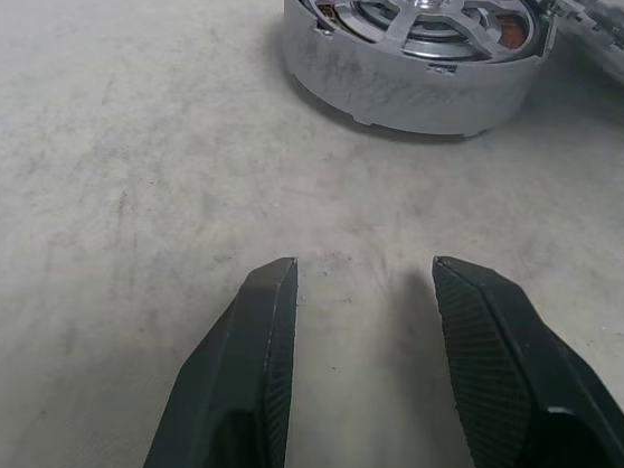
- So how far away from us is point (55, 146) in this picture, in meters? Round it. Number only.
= 0.12
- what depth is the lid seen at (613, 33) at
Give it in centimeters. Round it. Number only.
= 15
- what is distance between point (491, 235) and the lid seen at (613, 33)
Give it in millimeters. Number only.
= 92
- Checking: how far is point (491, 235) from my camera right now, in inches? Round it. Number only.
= 5
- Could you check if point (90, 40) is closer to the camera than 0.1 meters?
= no
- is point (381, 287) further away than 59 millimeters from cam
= yes
